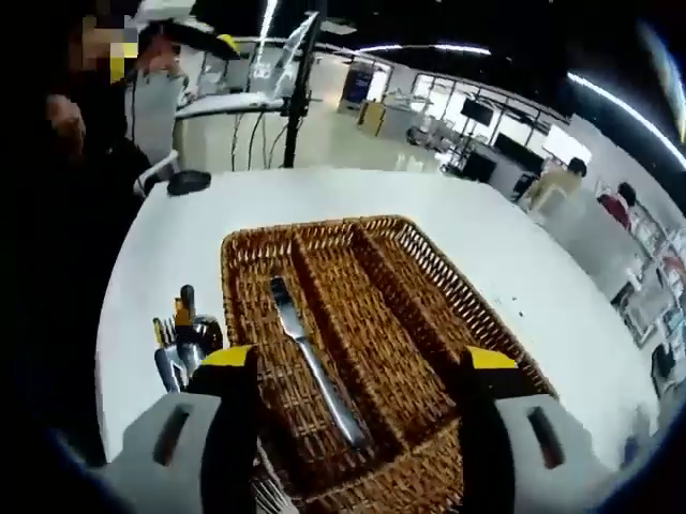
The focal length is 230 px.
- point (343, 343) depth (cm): 17.8
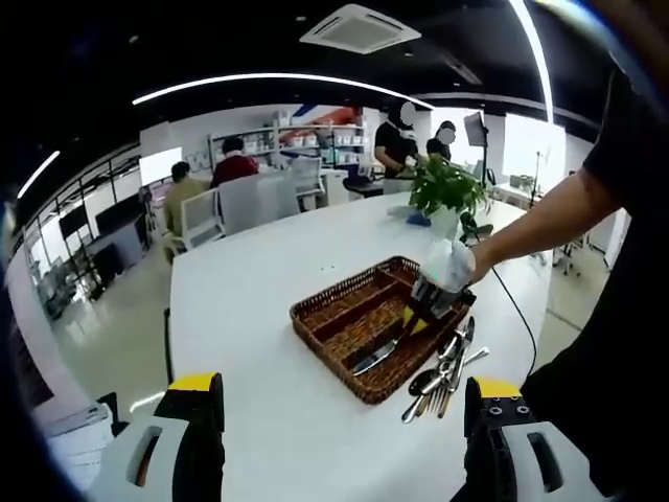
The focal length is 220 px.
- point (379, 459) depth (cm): 22.3
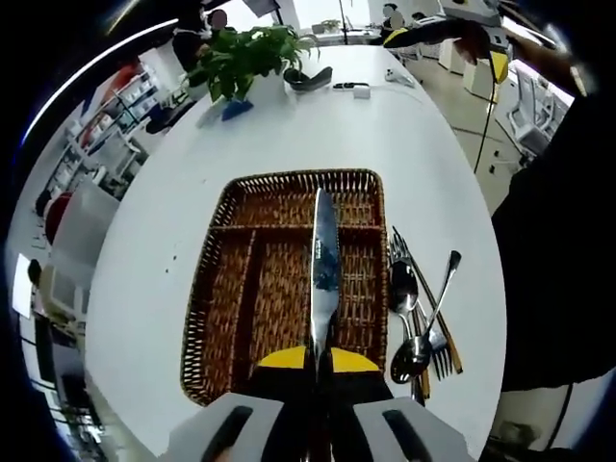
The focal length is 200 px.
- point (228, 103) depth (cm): 54.4
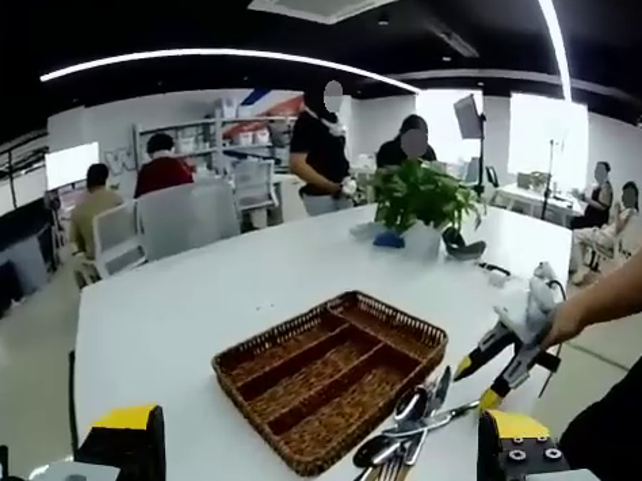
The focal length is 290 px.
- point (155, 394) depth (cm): 38.4
